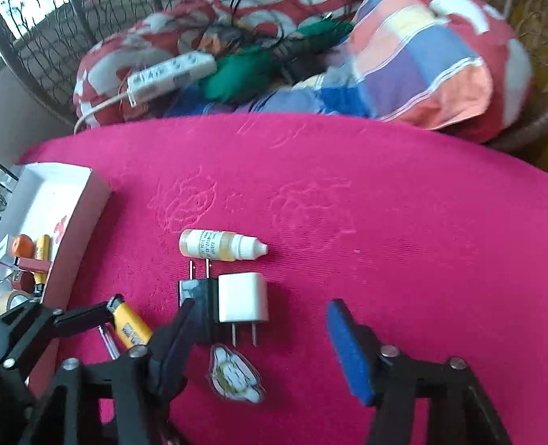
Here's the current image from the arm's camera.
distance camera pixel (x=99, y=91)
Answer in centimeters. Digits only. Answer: 26.9
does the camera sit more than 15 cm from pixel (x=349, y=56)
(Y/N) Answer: Y
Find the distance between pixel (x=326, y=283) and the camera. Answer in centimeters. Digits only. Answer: 15.1
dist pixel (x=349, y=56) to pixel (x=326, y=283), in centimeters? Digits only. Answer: 32.6
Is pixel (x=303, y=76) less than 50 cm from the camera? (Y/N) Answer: Y
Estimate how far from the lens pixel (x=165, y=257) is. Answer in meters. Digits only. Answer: 0.178
